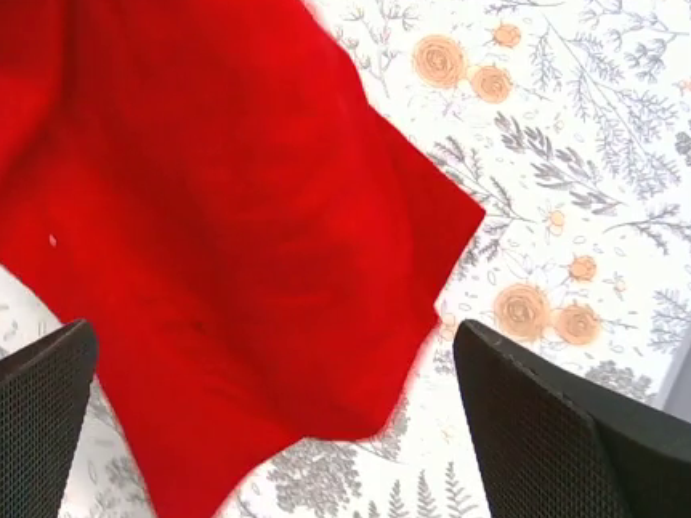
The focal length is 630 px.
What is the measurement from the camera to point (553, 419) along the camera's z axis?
0.10 meters

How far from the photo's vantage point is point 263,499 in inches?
15.29

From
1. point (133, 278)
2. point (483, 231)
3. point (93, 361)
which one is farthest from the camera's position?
point (483, 231)

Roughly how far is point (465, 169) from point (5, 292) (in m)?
0.31

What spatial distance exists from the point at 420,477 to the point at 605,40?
0.34 metres

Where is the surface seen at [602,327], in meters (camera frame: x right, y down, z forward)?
(0.175, 0.047, 0.451)

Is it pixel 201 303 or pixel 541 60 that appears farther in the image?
pixel 541 60

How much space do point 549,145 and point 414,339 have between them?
0.562ft

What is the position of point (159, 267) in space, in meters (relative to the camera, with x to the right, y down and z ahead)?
(-0.111, 0.005, 0.368)

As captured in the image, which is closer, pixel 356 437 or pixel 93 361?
pixel 93 361

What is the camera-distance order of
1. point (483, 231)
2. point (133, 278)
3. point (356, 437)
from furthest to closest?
point (483, 231) > point (356, 437) > point (133, 278)

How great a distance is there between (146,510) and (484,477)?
11.92 inches

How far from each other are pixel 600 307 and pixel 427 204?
0.14 metres

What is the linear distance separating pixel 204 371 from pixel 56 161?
155mm

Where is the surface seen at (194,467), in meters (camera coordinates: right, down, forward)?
(-0.091, 0.126, 0.373)

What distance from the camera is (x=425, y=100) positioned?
1.448 feet

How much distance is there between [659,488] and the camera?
0.238 feet

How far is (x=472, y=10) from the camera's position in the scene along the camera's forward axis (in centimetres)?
45.7

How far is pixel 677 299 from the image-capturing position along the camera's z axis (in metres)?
0.47

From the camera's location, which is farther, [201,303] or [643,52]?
[643,52]

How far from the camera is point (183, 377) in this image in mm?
377

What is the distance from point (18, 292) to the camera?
368 millimetres

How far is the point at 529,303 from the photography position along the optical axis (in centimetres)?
44.1
